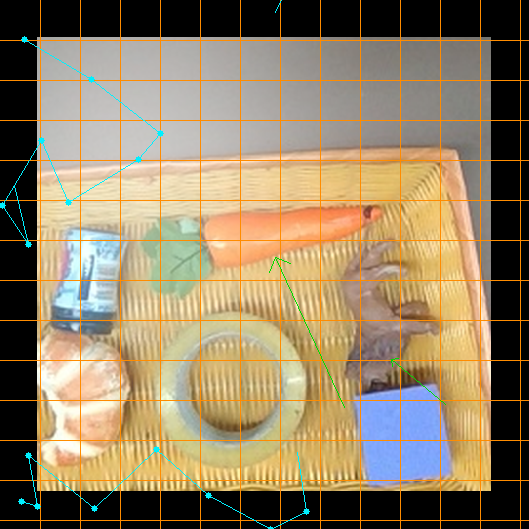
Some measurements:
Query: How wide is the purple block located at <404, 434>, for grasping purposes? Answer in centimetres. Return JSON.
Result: {"value_cm": 6.0}
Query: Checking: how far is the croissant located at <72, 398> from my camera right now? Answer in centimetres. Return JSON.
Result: {"value_cm": 54.0}
